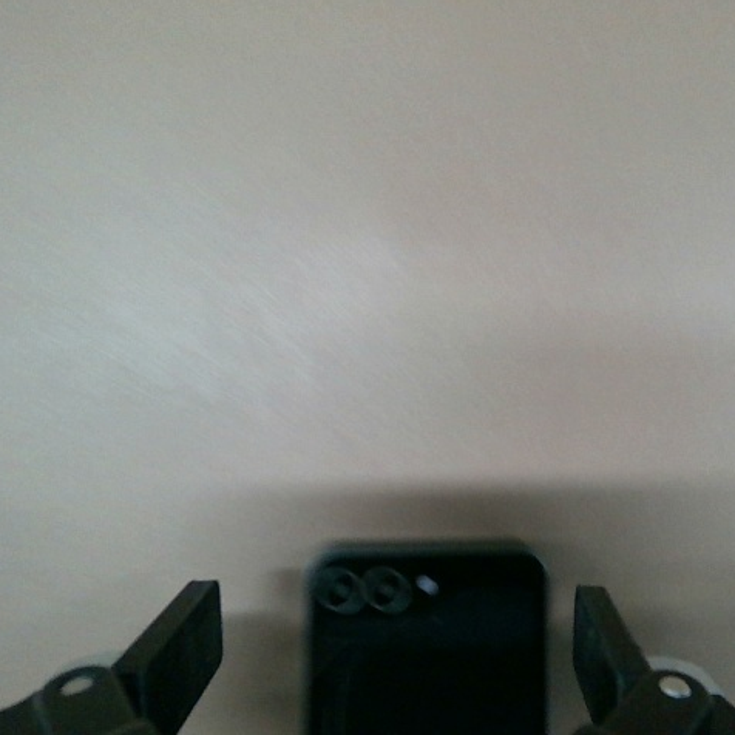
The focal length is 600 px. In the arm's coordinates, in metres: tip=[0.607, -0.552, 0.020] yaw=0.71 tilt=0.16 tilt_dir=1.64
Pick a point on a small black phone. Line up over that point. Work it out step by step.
Small black phone: pixel (426, 633)
Spot straight below the gripper: (398, 582)
Error right in the picture: about 0.008 m
Error up in the picture: about -0.015 m
Picture right, in the arm's axes = (cos(yaw), sin(yaw)) = (cos(0.71), sin(0.71)) = (0.758, 0.652)
Picture up, in the arm's axes = (-sin(yaw), cos(yaw)) = (-0.652, 0.758)
Move = error right * picture right + error up * picture up = 0.008 * (0.758, 0.652) + (-0.015) * (-0.652, 0.758) = (0.016, -0.006) m
Goal = tip + move = (0.607, -0.552) + (0.016, -0.006) = (0.623, -0.558) m
Length of the move = sqrt(0.016^2 + (-0.006)^2) = 0.017 m
Lined up already (within 0.02 m)? 0.017 < 0.02, so yes
